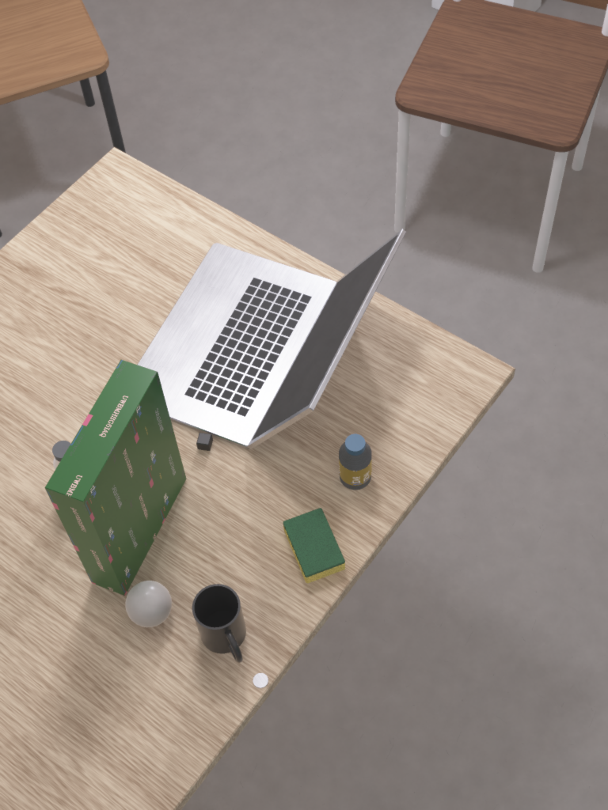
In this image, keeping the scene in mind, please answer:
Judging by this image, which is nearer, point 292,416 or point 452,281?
point 292,416

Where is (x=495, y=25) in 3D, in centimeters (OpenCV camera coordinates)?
(46.8, -92.5, 278.8)

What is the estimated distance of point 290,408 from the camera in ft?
5.616

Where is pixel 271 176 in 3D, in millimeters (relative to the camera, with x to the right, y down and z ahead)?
(-89, -637, 3177)

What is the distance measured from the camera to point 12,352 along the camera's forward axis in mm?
1943

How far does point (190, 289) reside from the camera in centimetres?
198.5

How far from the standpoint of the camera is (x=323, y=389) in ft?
5.391

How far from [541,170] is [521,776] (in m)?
1.649

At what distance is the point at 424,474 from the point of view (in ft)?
5.859

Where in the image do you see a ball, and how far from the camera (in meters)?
(148, 603), 1.621 meters

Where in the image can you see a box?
(119, 477)

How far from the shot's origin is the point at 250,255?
2019 mm

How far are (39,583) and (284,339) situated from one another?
1.843 ft

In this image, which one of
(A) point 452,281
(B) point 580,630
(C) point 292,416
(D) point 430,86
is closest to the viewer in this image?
(C) point 292,416

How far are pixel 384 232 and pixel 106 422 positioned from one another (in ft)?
5.552

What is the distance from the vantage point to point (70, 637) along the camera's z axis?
166.7 cm

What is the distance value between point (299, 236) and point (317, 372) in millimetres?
1410

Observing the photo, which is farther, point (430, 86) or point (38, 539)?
point (430, 86)

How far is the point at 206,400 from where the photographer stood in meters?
1.860
